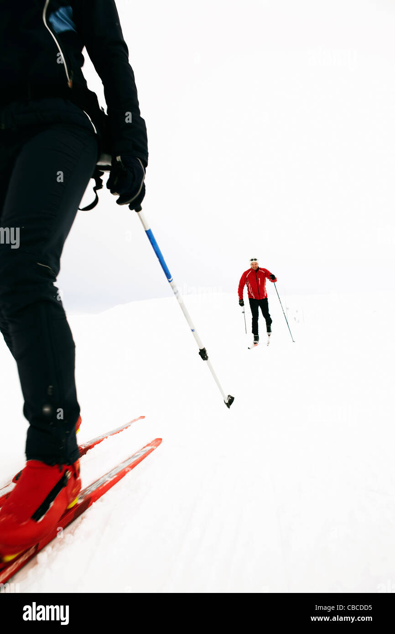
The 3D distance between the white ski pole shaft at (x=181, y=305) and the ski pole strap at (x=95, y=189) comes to 64.8 centimetres.
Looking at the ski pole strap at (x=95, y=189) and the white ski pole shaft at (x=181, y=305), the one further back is the white ski pole shaft.
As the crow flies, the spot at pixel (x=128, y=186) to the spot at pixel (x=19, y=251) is 41.0 centimetres.
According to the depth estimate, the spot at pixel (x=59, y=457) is 84.3 centimetres from the camera.
